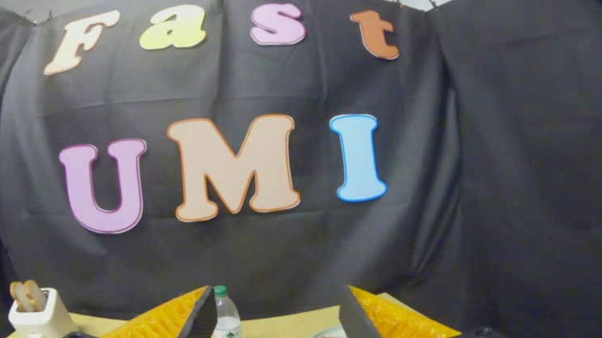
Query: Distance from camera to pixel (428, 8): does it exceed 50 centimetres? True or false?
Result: true
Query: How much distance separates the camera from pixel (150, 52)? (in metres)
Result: Somewhere near 0.701 metres.
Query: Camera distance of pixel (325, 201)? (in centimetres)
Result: It's 77.9 centimetres away.
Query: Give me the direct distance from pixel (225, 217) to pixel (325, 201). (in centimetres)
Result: Just about 29.4 centimetres.
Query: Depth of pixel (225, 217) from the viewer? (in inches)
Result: Estimated at 27.6 inches.
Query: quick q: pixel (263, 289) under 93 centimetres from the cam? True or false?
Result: true
